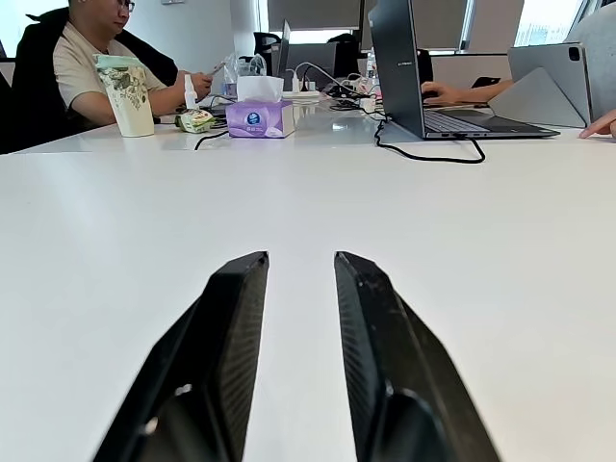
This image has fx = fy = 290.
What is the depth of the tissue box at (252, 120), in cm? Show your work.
True size ≈ 14.3 cm
Opposite edges: (227, 121), (294, 119)
Size in pixels = √((294 − 227)² + (121 − 119)²) = 67 px
Distance = focal length × true size / size in pixels = 290 × 14.3 / 67 = 61.9 cm
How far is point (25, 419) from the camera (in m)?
0.121
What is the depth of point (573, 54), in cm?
58.8
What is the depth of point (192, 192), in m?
0.349
